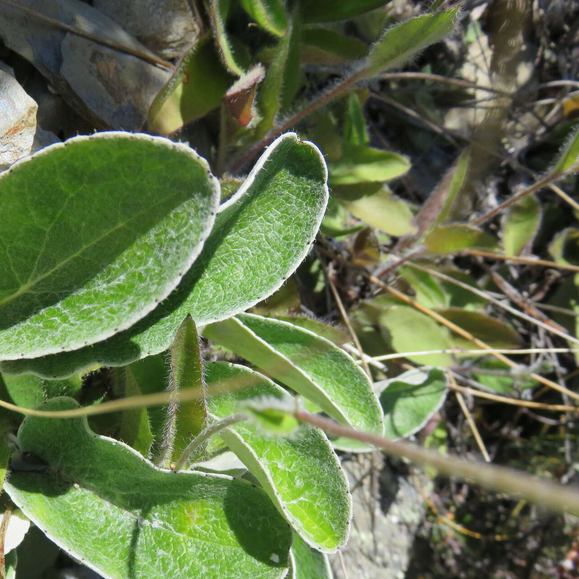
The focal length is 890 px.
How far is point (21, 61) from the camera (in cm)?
19.8
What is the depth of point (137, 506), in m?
0.163
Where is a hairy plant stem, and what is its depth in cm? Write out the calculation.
Location: (297, 118)
Opposite edges: (227, 170), (364, 70)
Apparent size = sqrt((364 - 227)**2 + (170 - 70)**2) = 170 px
Actual size ~ 3.7 cm
Distance from the camera = focal length * actual size / apparent size = 890 * 3.7 / 170 = 19.4 cm
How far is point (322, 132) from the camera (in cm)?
22.1
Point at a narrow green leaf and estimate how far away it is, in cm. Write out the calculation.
Location: (224, 258)
Opposite edges: (43, 375), (325, 175)
Apparent size = sqrt((325 - 43)**2 + (375 - 175)**2) = 346 px
Actual size ~ 6.3 cm
Distance from the camera = focal length * actual size / apparent size = 890 * 6.3 / 346 = 16.2 cm
